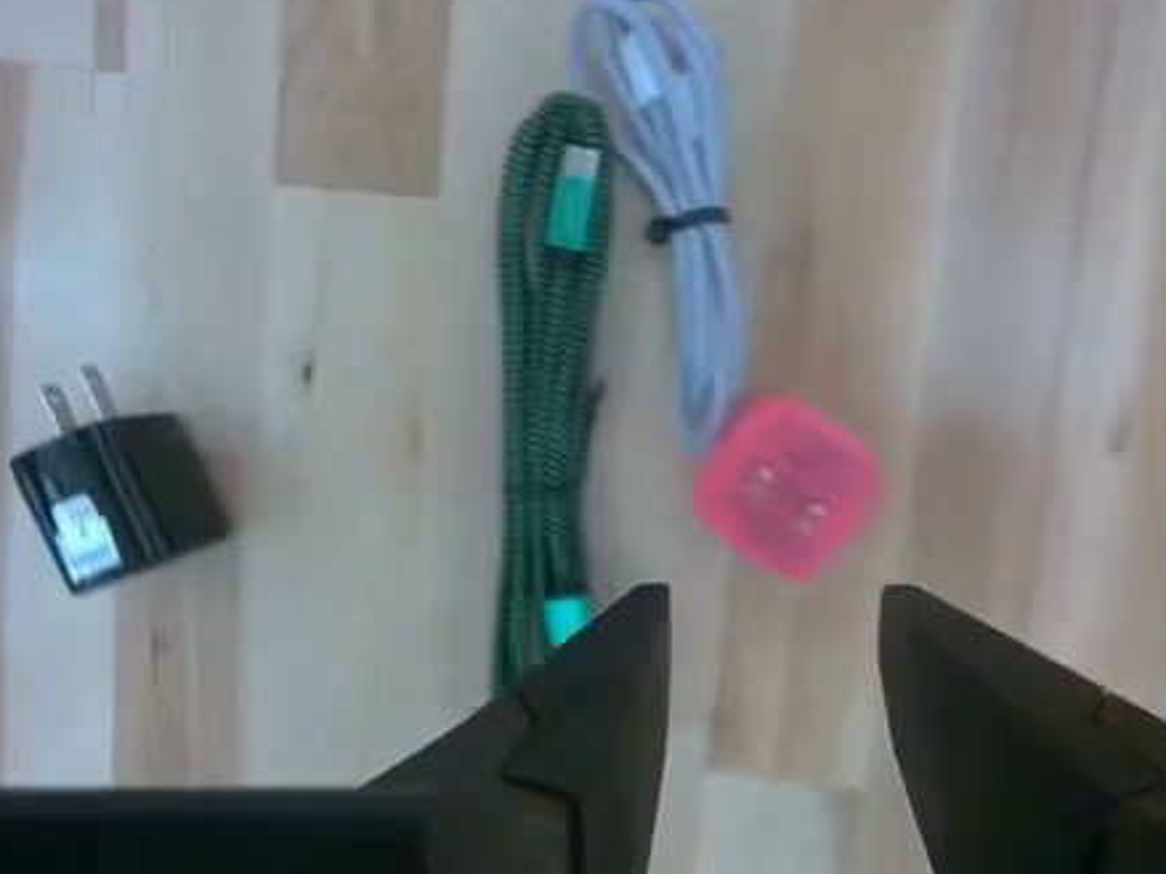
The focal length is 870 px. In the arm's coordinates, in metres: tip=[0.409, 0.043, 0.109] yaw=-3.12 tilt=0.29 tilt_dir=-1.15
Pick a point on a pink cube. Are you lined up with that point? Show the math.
Pink cube: pixel (784, 484)
Spot straight below the gripper: (789, 519)
Offset right in the image ≈ -0.001 m
Offset up in the image ≈ 0.008 m
Image right, in the arm's axes = (cos(yaw), sin(yaw)) = (cos(-3.12), sin(-3.12)) = (-1.000, -0.022)
Image up, in the arm's axes = (-sin(yaw), cos(yaw)) = (0.022, -1.000)
Move = offset right × image right + offset up × image up = -0.001 × (-1.000, -0.022) + 0.008 × (0.022, -1.000) = (0.001, -0.008) m
Goal = tip + move = (0.409, 0.043) + (0.001, -0.008) = (0.410, 0.035) m
Distance to move = √(0.001² + (-0.008)²) = 0.008 m
Lined up (within 0.02 m)? 0.008 < 0.02, so yes
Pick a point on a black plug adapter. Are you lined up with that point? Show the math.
Black plug adapter: pixel (118, 498)
Spot straight below the gripper: (789, 519)
Offset right in the image ≈ -0.164 m
Offset up in the image ≈ 0.001 m
Image right, in the arm's axes = (cos(yaw), sin(yaw)) = (cos(-3.12), sin(-3.12)) = (-1.000, -0.022)
Image up, in the arm's axes = (-sin(yaw), cos(yaw)) = (0.022, -1.000)
Move = offset right × image right + offset up × image up = -0.164 × (-1.000, -0.022) + 0.001 × (0.022, -1.000) = (0.164, 0.003) m
Goal = tip + move = (0.409, 0.043) + (0.164, 0.003) = (0.573, 0.046) m
Distance to move = √(0.164² + 0.003²) = 0.164 m
Lined up (within 0.02 m)? 0.164 ≥ 0.02, so no
